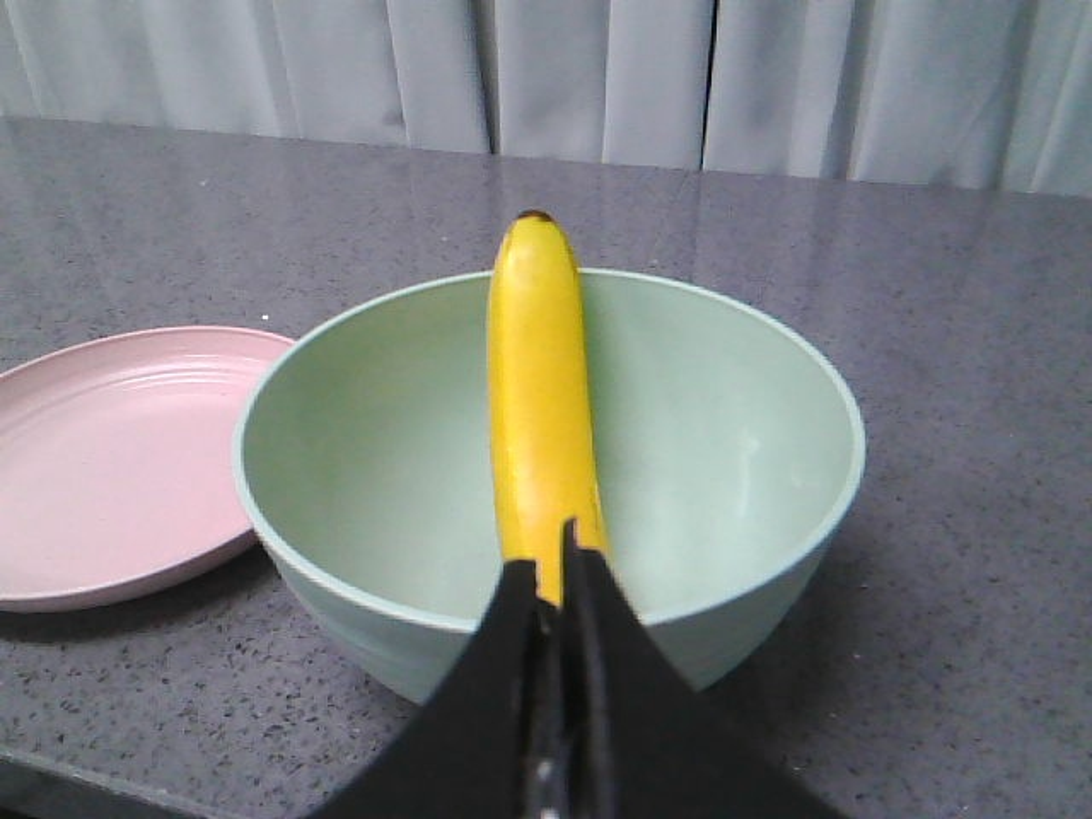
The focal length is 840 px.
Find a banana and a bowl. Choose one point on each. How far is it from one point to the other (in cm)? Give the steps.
Banana: pixel (540, 408), depth ≈ 31.4 cm
Bowl: pixel (729, 434), depth ≈ 33.9 cm
Offset across the image ≈ 7.7 cm
Depth offset = 33.9 − 31.4 = 2.5 cm
Total distance = √(offset across the image² + depth offset²) = √(7.7² + 2.5²) = 8.1 cm
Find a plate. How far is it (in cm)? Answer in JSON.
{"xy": [120, 504], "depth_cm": 38.2}
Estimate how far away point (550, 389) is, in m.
0.317
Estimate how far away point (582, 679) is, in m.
0.085
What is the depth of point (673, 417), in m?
0.360
